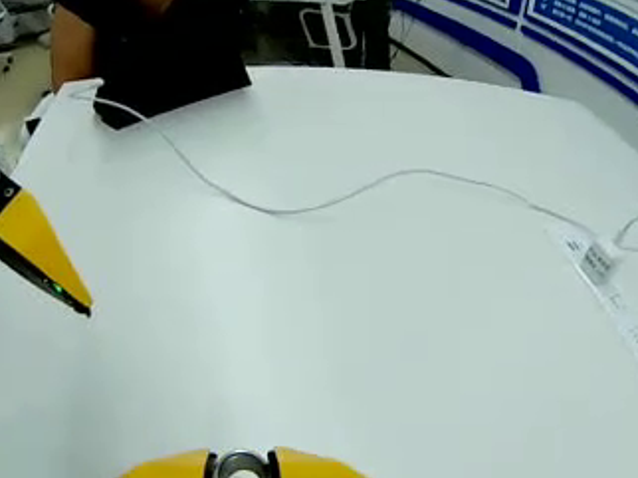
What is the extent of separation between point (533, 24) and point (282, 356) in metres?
2.808

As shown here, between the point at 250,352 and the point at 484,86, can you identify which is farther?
the point at 484,86

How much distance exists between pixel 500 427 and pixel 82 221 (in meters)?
0.366

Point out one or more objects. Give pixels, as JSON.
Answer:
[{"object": "person", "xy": [149, 0]}]

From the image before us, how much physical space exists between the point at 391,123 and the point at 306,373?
0.398m

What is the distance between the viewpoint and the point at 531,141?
0.608m

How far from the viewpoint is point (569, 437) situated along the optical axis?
9.24 inches

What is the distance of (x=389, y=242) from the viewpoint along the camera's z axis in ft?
1.174

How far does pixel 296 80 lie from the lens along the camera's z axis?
0.632m

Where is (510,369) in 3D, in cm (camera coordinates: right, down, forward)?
(14.3, 9.2, 27.4)

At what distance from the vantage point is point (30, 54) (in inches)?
123.82

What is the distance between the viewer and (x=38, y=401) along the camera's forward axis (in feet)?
0.645

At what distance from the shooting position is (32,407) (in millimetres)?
192

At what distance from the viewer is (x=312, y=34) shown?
6.954 feet

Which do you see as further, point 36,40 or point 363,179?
point 36,40

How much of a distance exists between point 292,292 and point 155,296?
3.86 inches

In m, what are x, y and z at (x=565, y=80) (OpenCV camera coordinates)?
(1.521, -0.939, 2.074)

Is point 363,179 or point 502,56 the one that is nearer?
point 363,179
